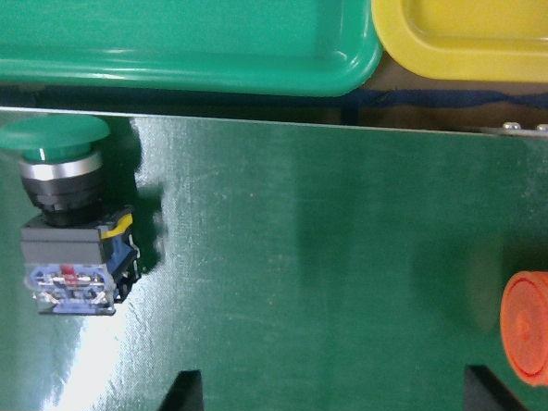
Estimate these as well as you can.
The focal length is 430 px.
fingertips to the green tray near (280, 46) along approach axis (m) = 0.091
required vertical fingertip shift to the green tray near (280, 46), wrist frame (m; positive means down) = -0.144
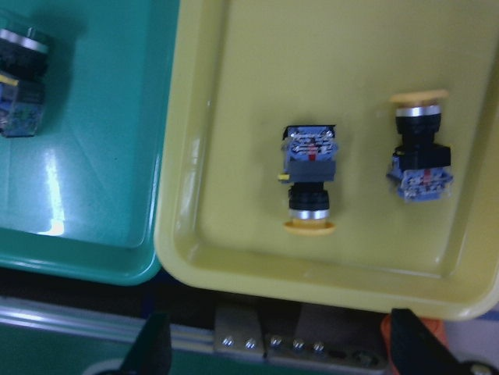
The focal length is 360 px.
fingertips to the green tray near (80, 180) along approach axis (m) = 0.118
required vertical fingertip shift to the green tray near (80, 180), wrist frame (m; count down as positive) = -0.050
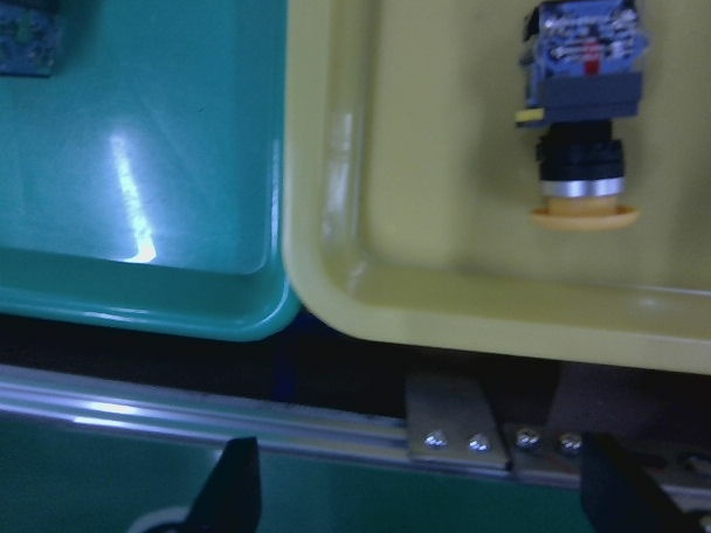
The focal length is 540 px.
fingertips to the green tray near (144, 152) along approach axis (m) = 0.071
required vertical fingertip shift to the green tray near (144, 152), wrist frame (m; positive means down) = -0.091
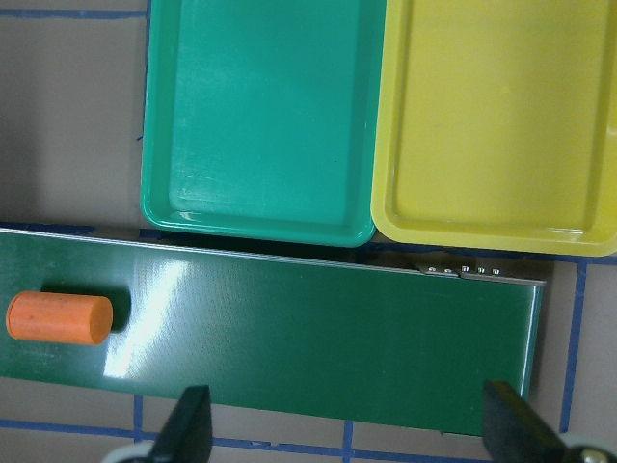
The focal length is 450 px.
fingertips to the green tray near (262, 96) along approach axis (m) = 0.343
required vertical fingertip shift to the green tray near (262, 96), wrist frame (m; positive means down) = -0.166
